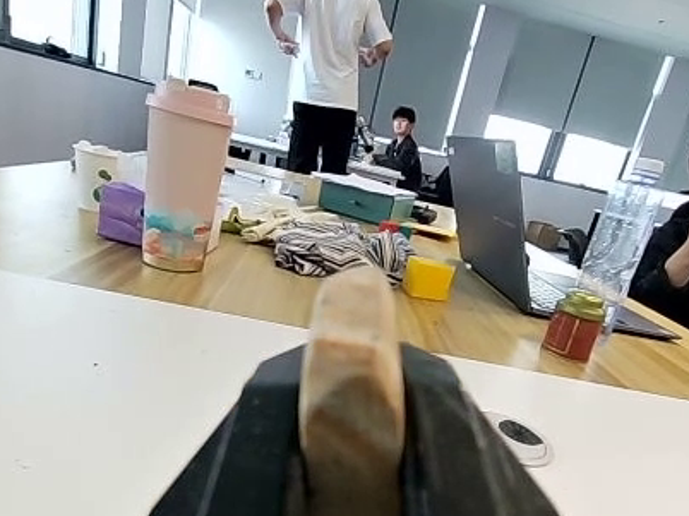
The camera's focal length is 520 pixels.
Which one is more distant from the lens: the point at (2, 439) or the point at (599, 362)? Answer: The point at (599, 362)
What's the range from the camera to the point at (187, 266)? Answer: Approximately 21.0 inches
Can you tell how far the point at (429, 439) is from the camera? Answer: Approximately 2.4 inches
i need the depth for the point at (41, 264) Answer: Approximately 18.0 inches
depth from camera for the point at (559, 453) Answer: Approximately 12.7 inches
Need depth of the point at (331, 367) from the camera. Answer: Approximately 2.4 inches
